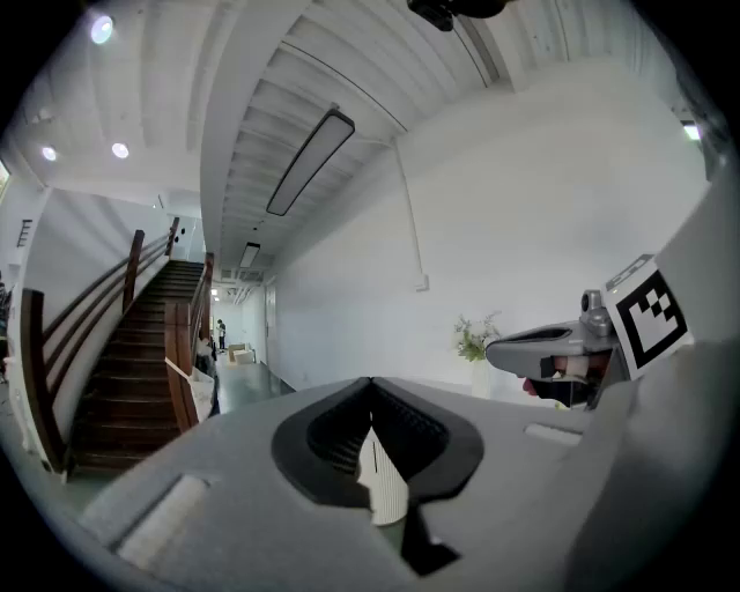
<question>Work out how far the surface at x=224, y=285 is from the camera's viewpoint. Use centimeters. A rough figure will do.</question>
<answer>I'd say 360cm.</answer>
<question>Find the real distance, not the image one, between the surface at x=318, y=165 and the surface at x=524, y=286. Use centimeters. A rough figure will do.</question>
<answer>Around 144cm, point to point.</answer>
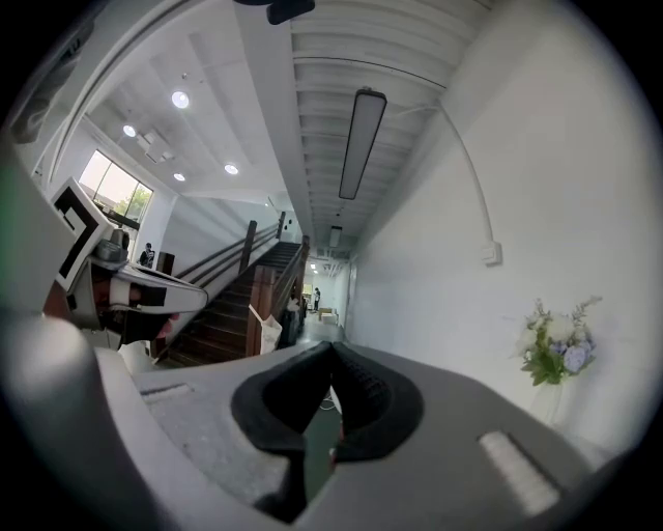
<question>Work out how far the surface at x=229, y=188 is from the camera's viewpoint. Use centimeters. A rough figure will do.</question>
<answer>I'd say 497cm.</answer>
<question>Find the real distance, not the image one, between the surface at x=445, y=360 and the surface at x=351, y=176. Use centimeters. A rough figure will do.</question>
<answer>Around 162cm, point to point.</answer>
